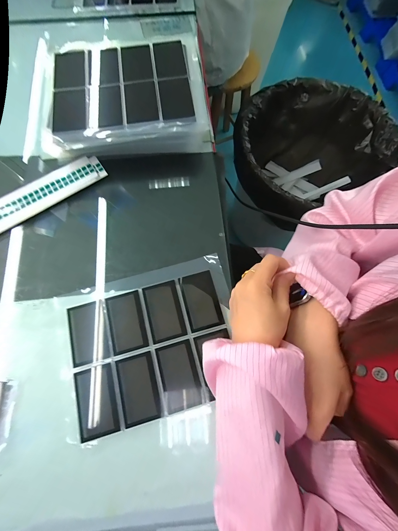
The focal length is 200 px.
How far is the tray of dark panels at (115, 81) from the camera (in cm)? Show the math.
Edges: (43, 91), (205, 90)
Physical size ≈ 30.0 cm
Apparent size = √((205 - 43)² + (91 - 90)²) = 162 px
Depth = focal length · physical size / apparent size = 200 · 30.0 / 162 = 37.0 cm
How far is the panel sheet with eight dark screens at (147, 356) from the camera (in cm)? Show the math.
Edges: (74, 378), (228, 333)
Physical size ≈ 23.2 cm
Apparent size = √((228 - 74)² + (378 - 333)²) = 160 px
Depth = focal length · physical size / apparent size = 200 · 23.2 / 160 = 29.0 cm
